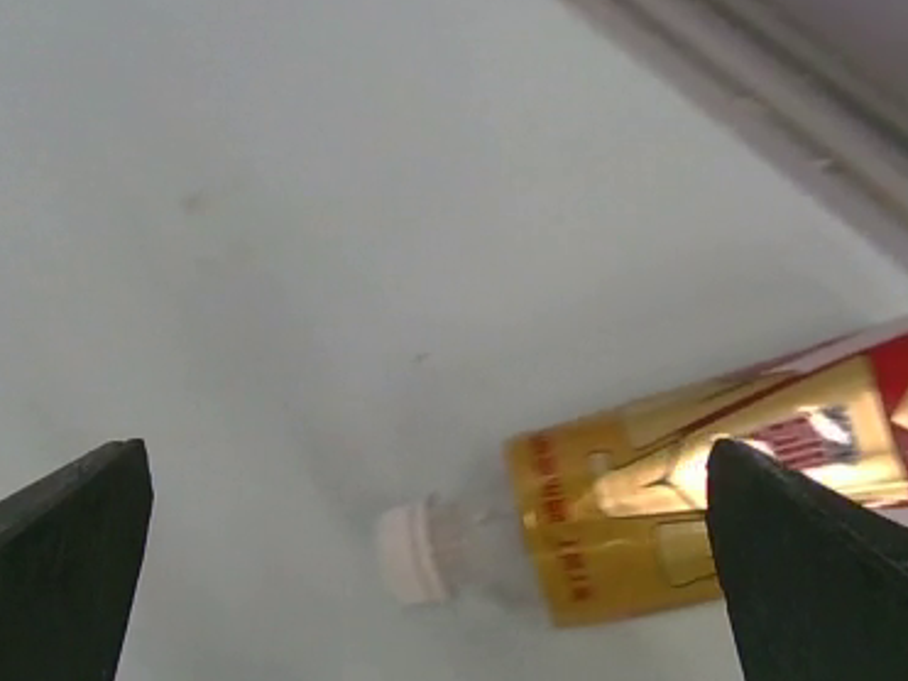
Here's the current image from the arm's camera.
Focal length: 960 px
Question: A person stands across from the camera looking straight at it. To that person, is the labelled bottle at x=906, y=415 on the left or right side of the white cap at x=407, y=554?
Answer: left

Question: Suppose a tracker confused the two and placed the labelled bottle at x=906, y=415 at the white cap at x=407, y=554's location. In the image, is its error toward the left or right?
Answer: left

